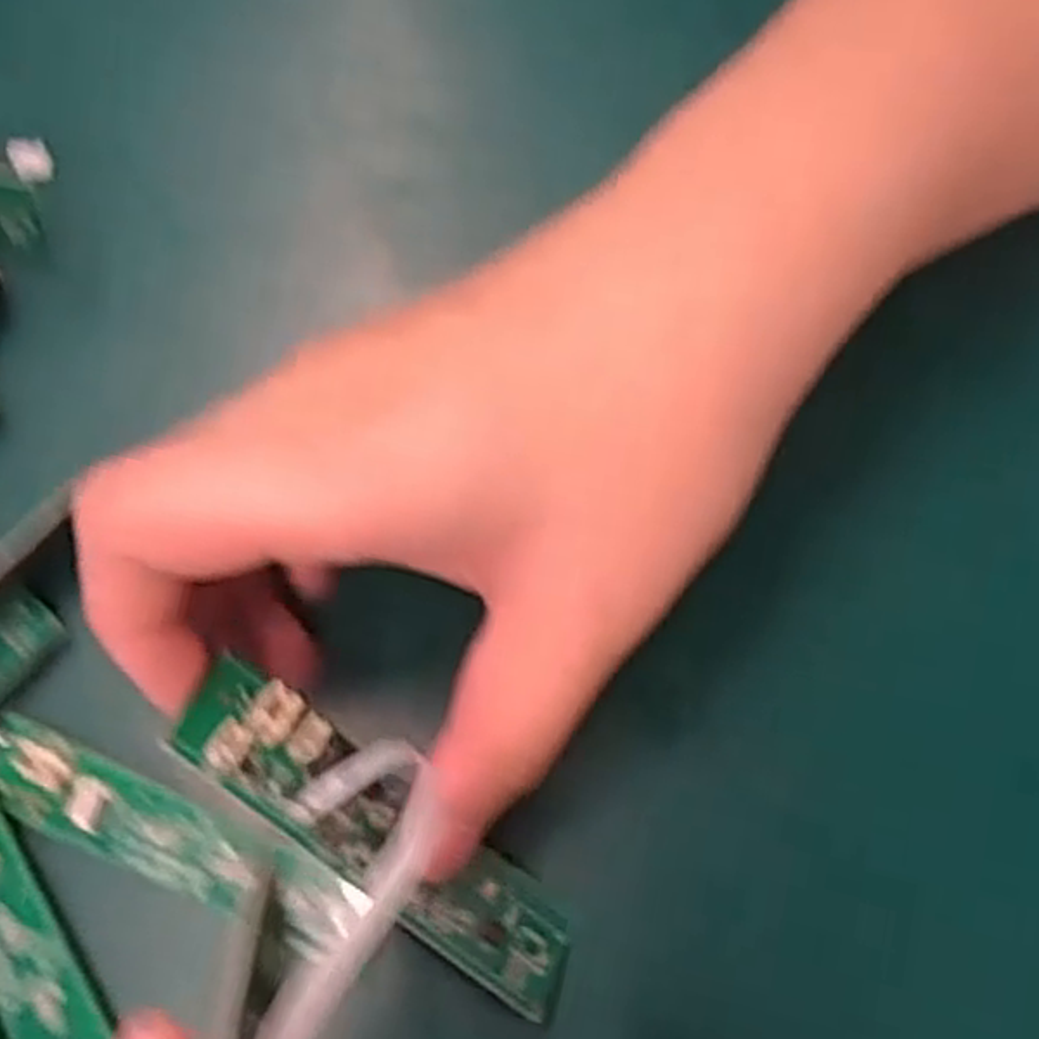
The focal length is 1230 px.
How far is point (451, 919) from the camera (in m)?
0.21
